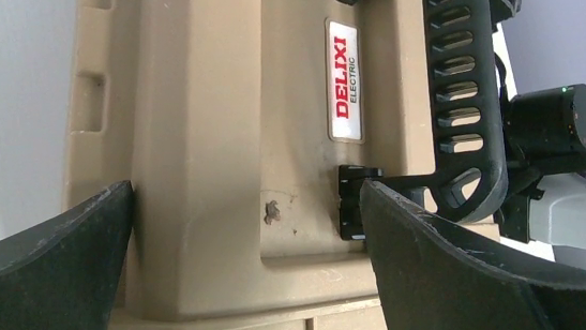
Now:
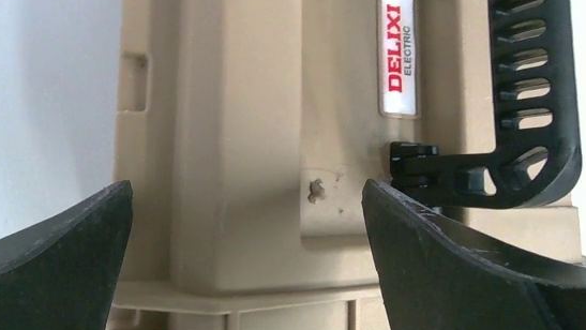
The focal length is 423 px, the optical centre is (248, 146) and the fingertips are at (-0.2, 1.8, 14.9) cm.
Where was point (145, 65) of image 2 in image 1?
[102, 85]
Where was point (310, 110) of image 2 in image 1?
[265, 133]
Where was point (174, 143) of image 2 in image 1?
[131, 163]
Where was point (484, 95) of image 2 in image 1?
[422, 122]
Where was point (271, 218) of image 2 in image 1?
[234, 237]
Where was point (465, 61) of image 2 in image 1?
[404, 91]
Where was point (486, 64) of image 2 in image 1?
[425, 94]
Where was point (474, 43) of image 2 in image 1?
[412, 75]
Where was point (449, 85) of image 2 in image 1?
[391, 112]
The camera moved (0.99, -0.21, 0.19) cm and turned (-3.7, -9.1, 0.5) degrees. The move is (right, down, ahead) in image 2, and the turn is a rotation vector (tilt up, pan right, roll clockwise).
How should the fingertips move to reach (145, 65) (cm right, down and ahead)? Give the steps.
Match in image 1: (102, 85)
Lens distortion: small
Without the rotation = (102, 85) rotated by (3.7, 9.1, -0.5) degrees = (172, 61)
Disparity in x = 172 - 145 = 27 px
Pixels from centre = 172 - 248 = -76 px
Depth = (focal length * move right - pixels from centre * move ahead) / disparity = (423 * 0.99 - (-76) * 0.19) / 27 = (418.77 - (-14.44)) / 27 = 433.21 / 27 = 16.0 cm
Right of the camera = (x - centre x) * depth / focal length = (145 - 248) * 16.0 / 423 = -3.9 cm
Down from the camera = (y - centre y) * depth / focal length = (65 - 146) * 16.0 / 423 = -3.1 cm
Offset = (right, down, depth) - fingertips = (-3.9, -3.1, 16.0) - (-0.2, 1.8, 14.9) = (-3.7, -4.9, 1.1) cm
If I closed now, would that point be between the fingertips? no
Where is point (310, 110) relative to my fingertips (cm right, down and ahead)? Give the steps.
Match in image 1: (265, 133)
Lens distortion: small
Without the rotation = (265, 133) rotated by (3.7, 9.1, -0.5) degrees = (333, 105)
Disparity in x = 333 - 310 = 23 px
Pixels from centre = 333 - 248 = 85 px
Depth = (focal length * move right - pixels from centre * move ahead) / disparity = (423 * 0.99 - 85 * 0.19) / 23 = (418.77 - 16.15) / 23 = 402.62 / 23 = 17.5 cm
Right of the camera = (x - centre x) * depth / focal length = (310 - 248) * 17.5 / 423 = 2.6 cm
Down from the camera = (y - centre y) * depth / focal length = (110 - 146) * 17.5 / 423 = -1.5 cm
Offset = (right, down, depth) - fingertips = (2.6, -1.5, 17.5) - (-0.2, 1.8, 14.9) = (2.8, -3.3, 2.6) cm
If I closed now, would that point be between the fingertips? no
